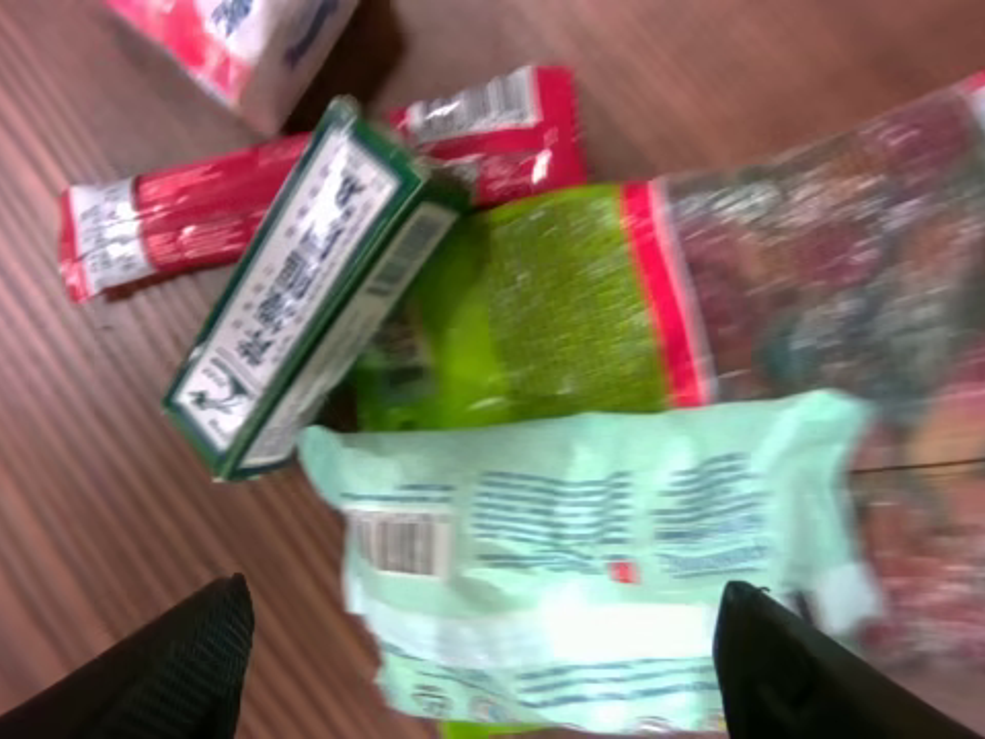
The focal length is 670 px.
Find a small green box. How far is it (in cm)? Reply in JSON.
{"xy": [362, 214], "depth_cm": 14.7}
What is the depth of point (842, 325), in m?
0.14
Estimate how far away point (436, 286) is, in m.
0.17
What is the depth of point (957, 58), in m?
0.15
